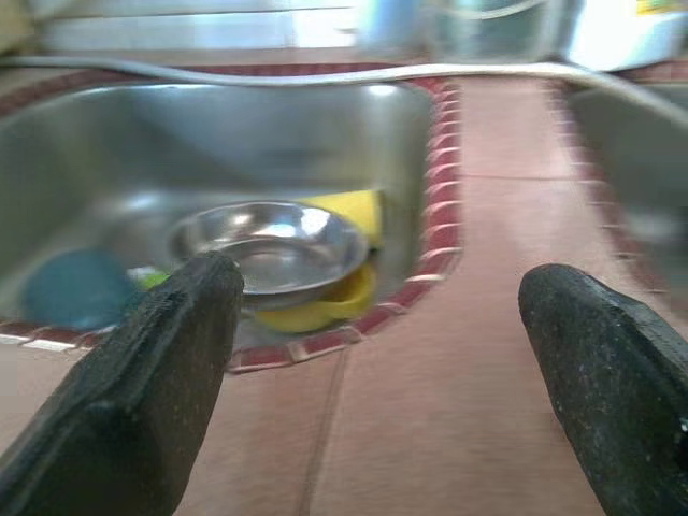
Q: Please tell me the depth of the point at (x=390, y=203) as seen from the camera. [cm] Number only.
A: 44.1
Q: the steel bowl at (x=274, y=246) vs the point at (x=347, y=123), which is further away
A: point at (x=347, y=123)
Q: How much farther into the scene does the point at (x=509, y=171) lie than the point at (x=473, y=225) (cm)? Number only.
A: 3.6
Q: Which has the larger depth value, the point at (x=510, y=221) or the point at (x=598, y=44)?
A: point at (x=598, y=44)
